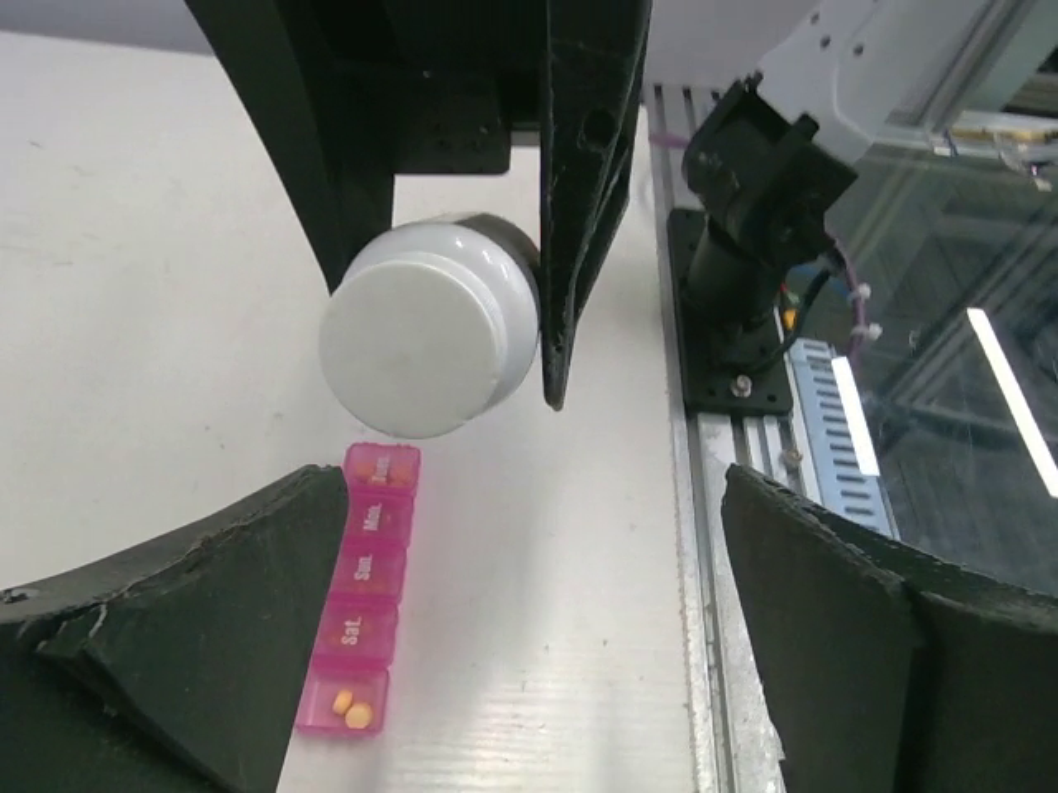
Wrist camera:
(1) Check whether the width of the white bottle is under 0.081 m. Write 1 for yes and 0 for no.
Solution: 1
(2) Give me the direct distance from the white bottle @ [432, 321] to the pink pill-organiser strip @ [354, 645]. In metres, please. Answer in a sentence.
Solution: The Euclidean distance from the white bottle @ [432, 321] to the pink pill-organiser strip @ [354, 645] measures 0.206 m.
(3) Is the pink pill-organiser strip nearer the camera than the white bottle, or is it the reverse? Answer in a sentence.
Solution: The pink pill-organiser strip and the white bottle differ in depth, and the closer of them is the white bottle.
